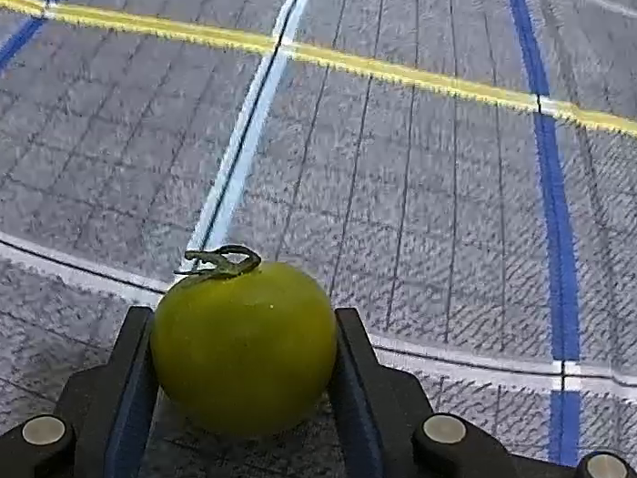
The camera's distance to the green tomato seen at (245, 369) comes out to 9.5cm.
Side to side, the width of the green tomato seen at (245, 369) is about 3.6cm.
